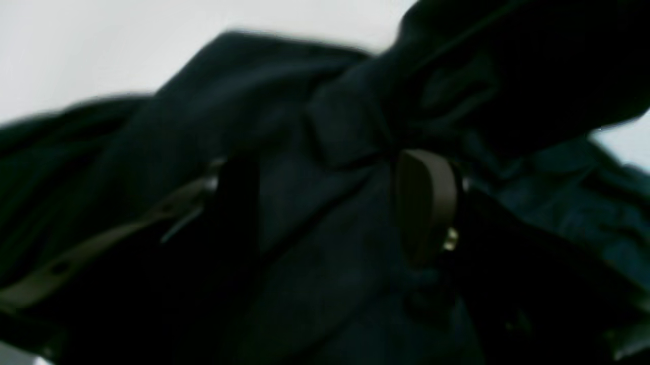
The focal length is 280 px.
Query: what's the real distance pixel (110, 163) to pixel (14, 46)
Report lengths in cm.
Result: 8.5 cm
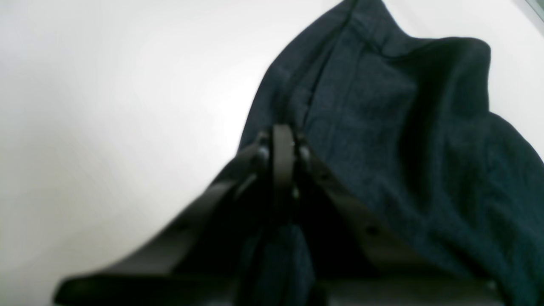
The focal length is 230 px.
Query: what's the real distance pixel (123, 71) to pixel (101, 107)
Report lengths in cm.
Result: 2.1 cm
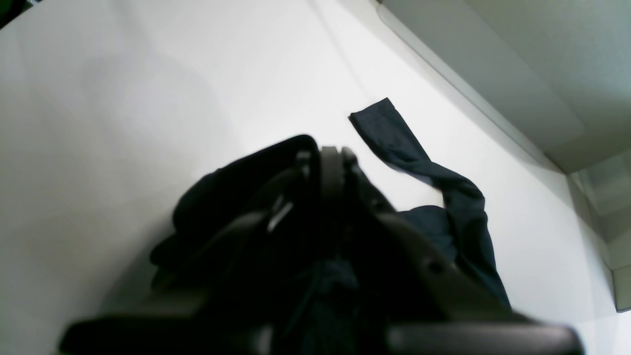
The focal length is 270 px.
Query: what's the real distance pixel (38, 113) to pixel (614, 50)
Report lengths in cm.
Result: 84.1 cm
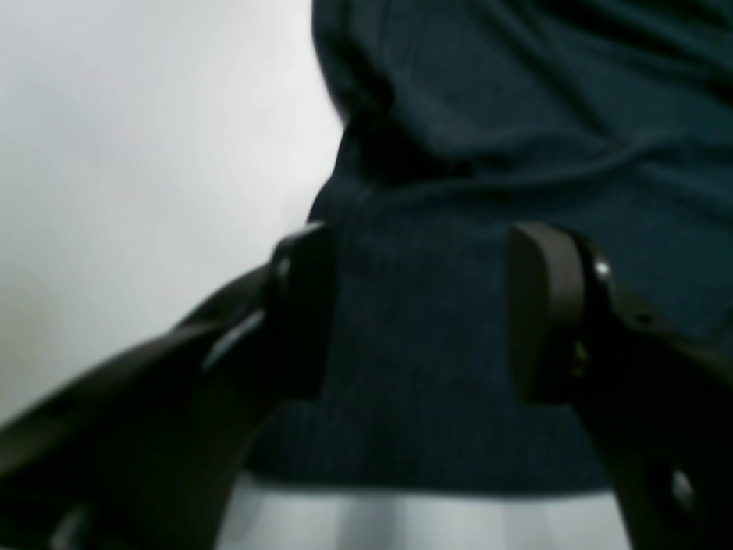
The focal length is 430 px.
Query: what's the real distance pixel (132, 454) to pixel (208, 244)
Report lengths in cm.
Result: 12.5 cm
